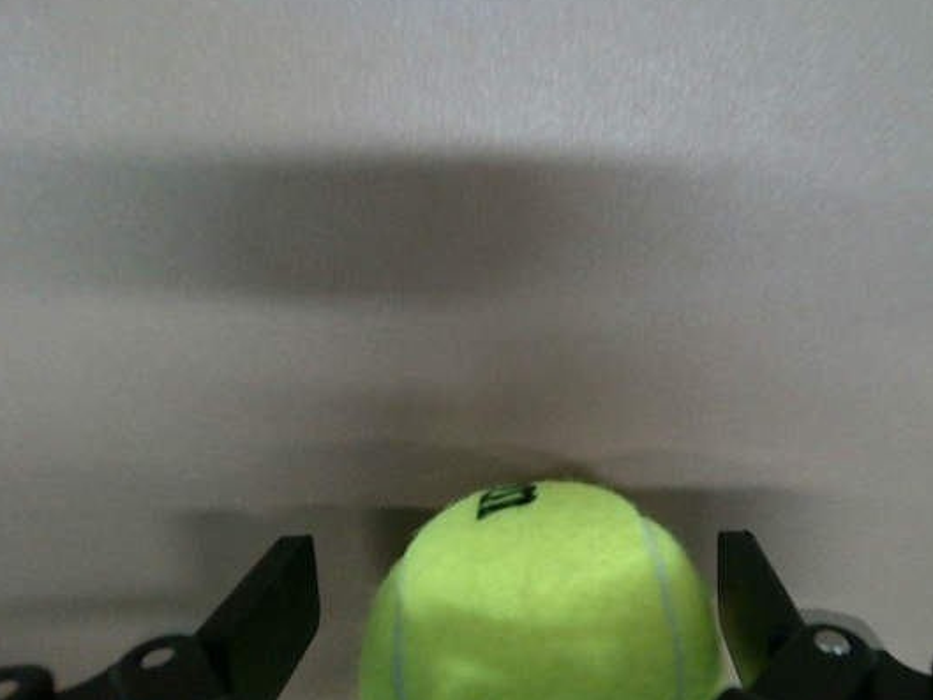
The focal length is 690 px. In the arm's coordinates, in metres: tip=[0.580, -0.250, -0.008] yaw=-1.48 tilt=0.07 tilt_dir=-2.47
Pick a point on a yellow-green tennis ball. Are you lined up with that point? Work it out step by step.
Yellow-green tennis ball: at (542, 602)
Where the gripper would land: (518, 549)
Offset right in the image ≈ 0.005 m
Offset up in the image ≈ 0.013 m (as if seen from straight overhead; perspective puts the point's pixel below the landing spot)
Image right, in the arm's axes = (cos(yaw), sin(yaw)) = (cos(-1.48), sin(-1.48)) = (0.091, -0.996)
Image up, in the arm's axes = (-sin(yaw), cos(yaw)) = (0.996, 0.091)
Move = offset right × image right + offset up × image up = 0.005 × (0.091, -0.996) + 0.013 × (0.996, 0.091) = (0.013, -0.004) m
New position = tip + move = (0.580, -0.250) + (0.013, -0.004) = (0.593, -0.254) m
Length of the move = √(0.013² + (-0.004)²) = 0.014 m
Lined up (within 0.02 m)? 0.014 < 0.02, so yes
